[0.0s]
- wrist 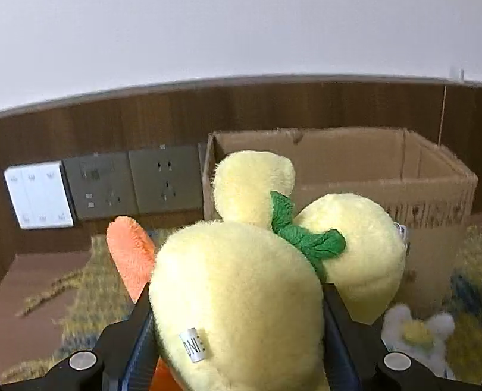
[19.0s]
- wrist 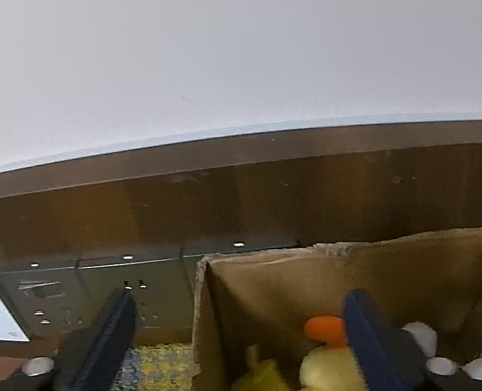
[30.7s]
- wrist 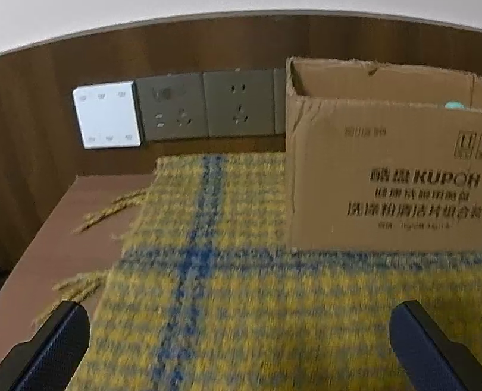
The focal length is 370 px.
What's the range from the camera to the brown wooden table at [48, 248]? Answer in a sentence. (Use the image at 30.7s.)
That's 38.2 cm.
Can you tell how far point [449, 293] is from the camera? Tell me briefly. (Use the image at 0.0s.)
Around 34.9 cm.
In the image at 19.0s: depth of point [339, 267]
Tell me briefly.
Maybe 23.1 cm.
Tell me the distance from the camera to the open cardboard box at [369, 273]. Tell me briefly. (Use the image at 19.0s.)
Estimated at 23.6 cm.
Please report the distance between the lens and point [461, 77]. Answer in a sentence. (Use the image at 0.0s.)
It's about 42.9 cm away.
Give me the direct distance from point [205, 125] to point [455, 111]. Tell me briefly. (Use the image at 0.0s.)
Approximately 33.7 cm.
